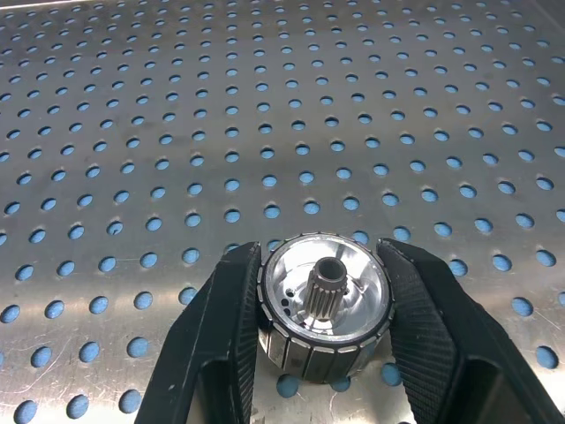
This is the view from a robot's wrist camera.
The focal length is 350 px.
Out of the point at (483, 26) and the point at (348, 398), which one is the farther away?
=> point at (483, 26)
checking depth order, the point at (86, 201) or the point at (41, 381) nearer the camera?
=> point at (41, 381)
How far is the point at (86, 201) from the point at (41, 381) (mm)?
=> 75
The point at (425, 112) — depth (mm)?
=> 182
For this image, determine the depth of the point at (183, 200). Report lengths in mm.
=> 154
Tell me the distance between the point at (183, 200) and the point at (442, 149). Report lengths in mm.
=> 123
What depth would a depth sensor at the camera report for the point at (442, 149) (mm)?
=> 164
